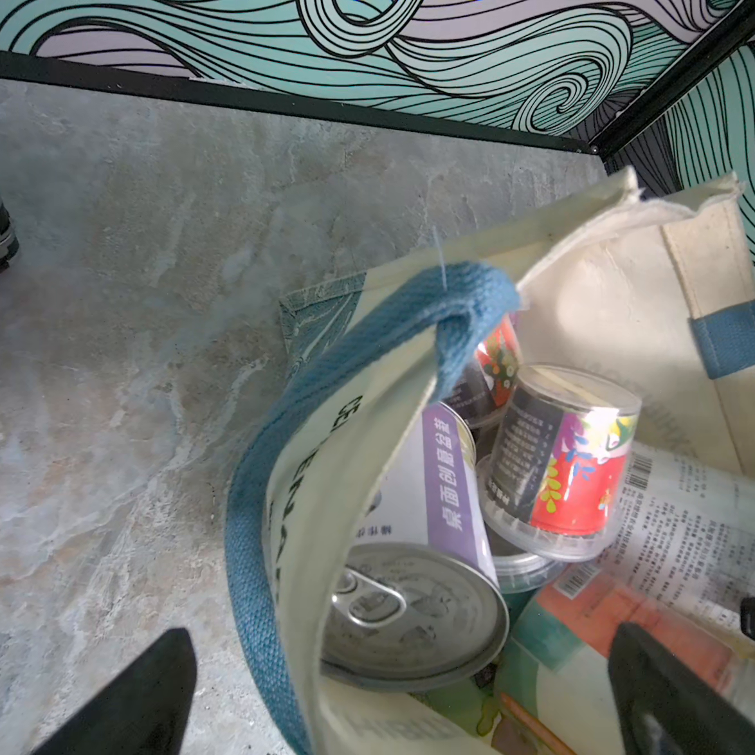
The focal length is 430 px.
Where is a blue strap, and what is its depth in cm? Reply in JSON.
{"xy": [737, 336], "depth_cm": 26.3}
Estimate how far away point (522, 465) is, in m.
0.191
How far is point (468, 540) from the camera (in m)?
0.143
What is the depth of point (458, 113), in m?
0.514
